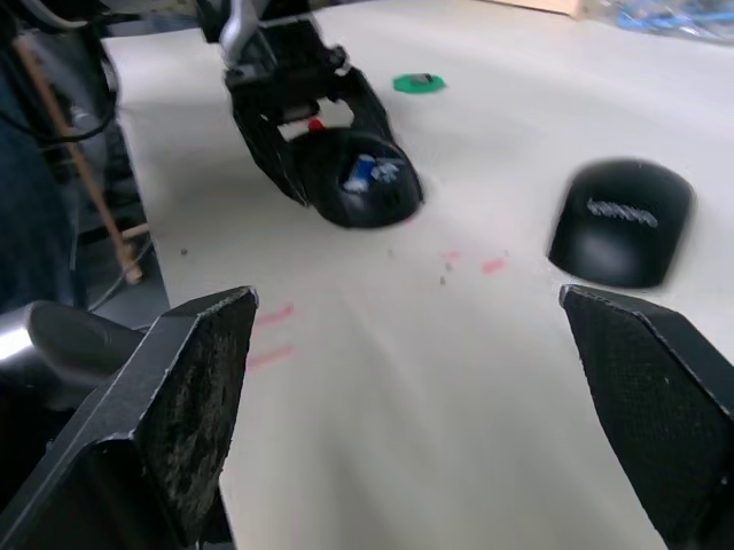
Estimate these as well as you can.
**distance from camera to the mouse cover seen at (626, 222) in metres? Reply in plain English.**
0.187 meters, roughly.

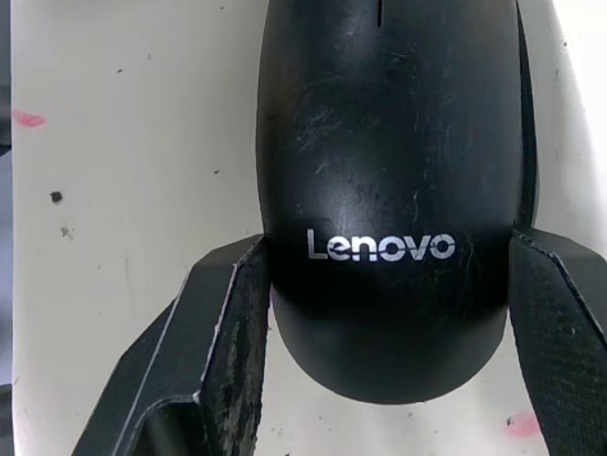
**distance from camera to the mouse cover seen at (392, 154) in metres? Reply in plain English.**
0.085 meters, roughly.

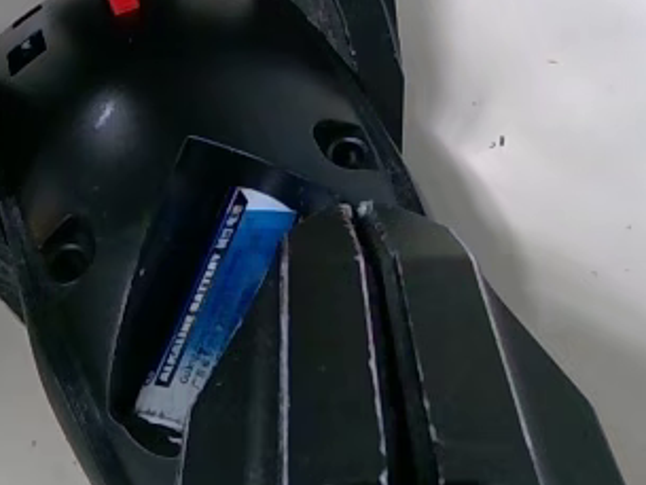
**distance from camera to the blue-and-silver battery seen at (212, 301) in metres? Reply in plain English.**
0.107 meters, roughly.

